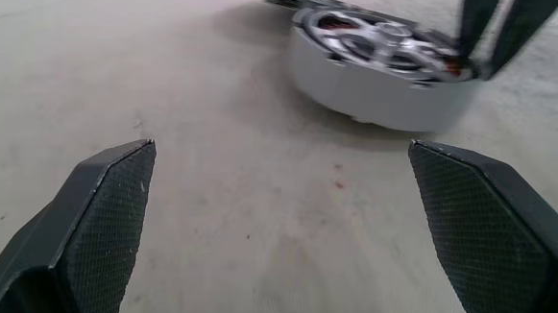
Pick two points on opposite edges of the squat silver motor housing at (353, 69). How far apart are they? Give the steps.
Physical size ≈ 9.1 cm
Opposite edges: (289, 45), (463, 112)
Size in the image = √((463 - 289)² + (112 - 45)²) = 186 px
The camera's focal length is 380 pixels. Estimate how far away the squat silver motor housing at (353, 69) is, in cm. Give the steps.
Distance = focal length × physical size / size in the image = 380 × 9.1 / 186 = 18.6 cm
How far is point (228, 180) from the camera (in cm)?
16.3
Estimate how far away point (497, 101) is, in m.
0.21
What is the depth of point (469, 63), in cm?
18.6
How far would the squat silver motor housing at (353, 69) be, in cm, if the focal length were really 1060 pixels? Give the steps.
Distance = focal length × physical size / size in the image = 1060 × 9.1 / 186 = 51.9 cm
